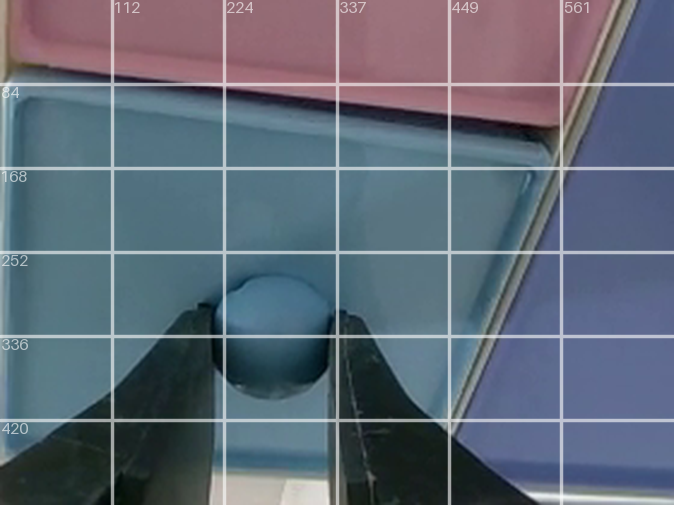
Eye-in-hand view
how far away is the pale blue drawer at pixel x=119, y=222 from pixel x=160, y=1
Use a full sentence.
In the real scene, pixel x=160, y=1 and the pale blue drawer at pixel x=119, y=222 are separated by 1.3 inches, point to point.
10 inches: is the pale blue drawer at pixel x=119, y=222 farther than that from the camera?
nope
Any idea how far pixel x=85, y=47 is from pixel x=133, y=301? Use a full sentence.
The actual distance between pixel x=85, y=47 and pixel x=133, y=301 is close to 1.7 inches.
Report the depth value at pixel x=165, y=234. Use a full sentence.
The camera depth at pixel x=165, y=234 is 5.4 inches.
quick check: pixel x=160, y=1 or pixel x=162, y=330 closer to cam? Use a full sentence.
Between pixel x=160, y=1 and pixel x=162, y=330, the one that comes first in depth is pixel x=160, y=1.
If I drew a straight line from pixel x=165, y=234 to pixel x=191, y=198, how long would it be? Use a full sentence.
Pixel x=165, y=234 and pixel x=191, y=198 are 0.3 inches apart.
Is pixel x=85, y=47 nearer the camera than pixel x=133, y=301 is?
yep
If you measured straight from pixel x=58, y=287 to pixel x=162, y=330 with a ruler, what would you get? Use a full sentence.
Pixel x=58, y=287 and pixel x=162, y=330 sit about 0.7 inches from each other.
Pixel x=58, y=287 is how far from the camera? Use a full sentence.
Along the camera's viewing axis, pixel x=58, y=287 is 5.5 inches out.
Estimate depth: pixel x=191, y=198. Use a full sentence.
The photo places pixel x=191, y=198 at a depth of 5.2 inches.
